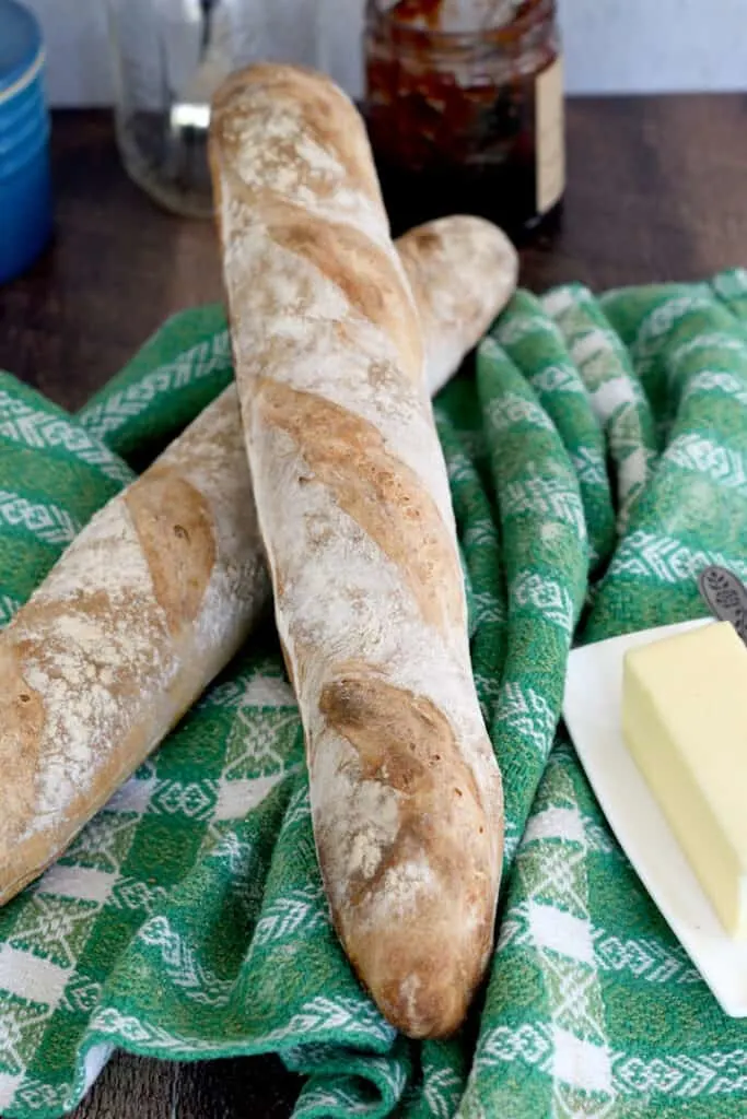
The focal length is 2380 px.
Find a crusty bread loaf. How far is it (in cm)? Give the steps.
Position in the image: (359, 542)
Endpoints: (278, 72), (446, 1032)
Span in the image = sqrt((446 - 278)^2 + (1032 - 72)^2) = 975 px
Physical span: about 31.6 cm
Distance = focal length * physical span / span in the image = 2380 * 31.6 / 975 = 77.1 cm
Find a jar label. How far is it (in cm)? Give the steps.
Position in the image: (550, 137)
Endpoints: (546, 213), (559, 56)
Span in the image = sqrt((559 - 546)^2 + (213 - 56)^2) = 158 px
Physical span: about 7.1 cm
Distance = focal length * physical span / span in the image = 2380 * 7.1 / 158 = 106.9 cm
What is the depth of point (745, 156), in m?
1.180
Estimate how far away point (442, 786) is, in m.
0.700
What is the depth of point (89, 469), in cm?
90.3
